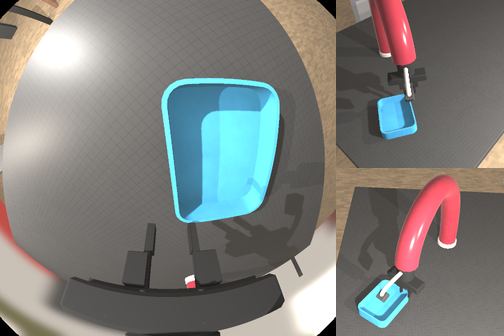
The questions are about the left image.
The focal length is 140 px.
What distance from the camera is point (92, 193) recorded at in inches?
8.16

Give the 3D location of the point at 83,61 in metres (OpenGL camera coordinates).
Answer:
(-0.107, 0.134, -0.116)

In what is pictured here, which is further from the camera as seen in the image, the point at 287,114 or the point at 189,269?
the point at 189,269

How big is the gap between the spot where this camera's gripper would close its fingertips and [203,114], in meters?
0.124

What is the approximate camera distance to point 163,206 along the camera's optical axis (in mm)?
215

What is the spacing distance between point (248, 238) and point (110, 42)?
1.446 feet

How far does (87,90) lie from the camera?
0.443 feet

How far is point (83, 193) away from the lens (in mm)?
209

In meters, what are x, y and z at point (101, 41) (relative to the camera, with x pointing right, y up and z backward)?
(-0.081, 0.154, -0.105)

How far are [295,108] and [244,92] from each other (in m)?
0.102

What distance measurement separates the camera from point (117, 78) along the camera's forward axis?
131mm

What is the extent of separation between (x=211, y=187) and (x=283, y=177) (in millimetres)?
143

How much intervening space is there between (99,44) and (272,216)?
0.425m

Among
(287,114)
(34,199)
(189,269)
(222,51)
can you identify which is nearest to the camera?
(222,51)

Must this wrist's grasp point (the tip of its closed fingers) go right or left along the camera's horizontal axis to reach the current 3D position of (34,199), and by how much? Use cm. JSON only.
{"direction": "left", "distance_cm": 33.3}

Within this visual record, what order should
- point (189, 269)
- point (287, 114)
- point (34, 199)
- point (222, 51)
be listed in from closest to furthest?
point (222, 51) < point (287, 114) < point (34, 199) < point (189, 269)

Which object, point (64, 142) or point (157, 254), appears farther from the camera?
point (157, 254)

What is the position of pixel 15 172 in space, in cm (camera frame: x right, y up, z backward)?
(-37.0, -0.9, -19.3)

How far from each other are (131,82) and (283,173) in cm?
27.1

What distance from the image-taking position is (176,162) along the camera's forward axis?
0.578ft

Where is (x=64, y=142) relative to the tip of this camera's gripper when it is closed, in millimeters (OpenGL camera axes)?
(-158, 94, -39)

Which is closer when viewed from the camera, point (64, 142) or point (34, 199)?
point (64, 142)

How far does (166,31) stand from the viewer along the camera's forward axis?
0.104 meters

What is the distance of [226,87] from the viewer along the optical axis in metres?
0.131

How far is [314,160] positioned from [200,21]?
311 mm

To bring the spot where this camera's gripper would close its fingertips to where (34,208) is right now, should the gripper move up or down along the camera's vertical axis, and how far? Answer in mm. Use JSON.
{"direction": "down", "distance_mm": 56}

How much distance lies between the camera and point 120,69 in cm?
12.6
